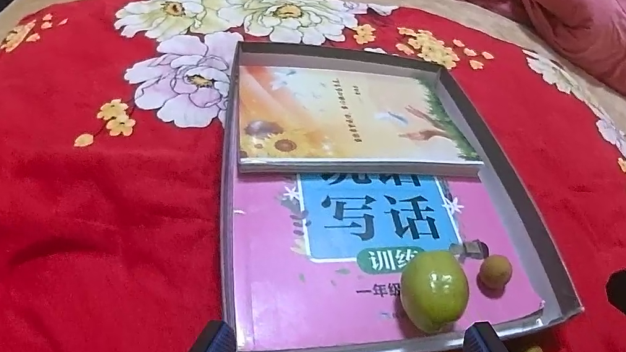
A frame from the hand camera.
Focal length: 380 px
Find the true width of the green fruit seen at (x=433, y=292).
The green fruit seen at (x=433, y=292) is approximately 4.1 centimeters in width.

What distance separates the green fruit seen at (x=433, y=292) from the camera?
The green fruit seen at (x=433, y=292) appears at a camera distance of 20.3 centimeters.

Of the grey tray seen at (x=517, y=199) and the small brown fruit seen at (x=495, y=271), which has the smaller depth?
The grey tray seen at (x=517, y=199) and the small brown fruit seen at (x=495, y=271) differ in depth, and the closer of them is the small brown fruit.

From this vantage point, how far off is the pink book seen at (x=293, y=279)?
Relative to the camera, the pink book seen at (x=293, y=279) sits at a depth of 22.6 centimeters.

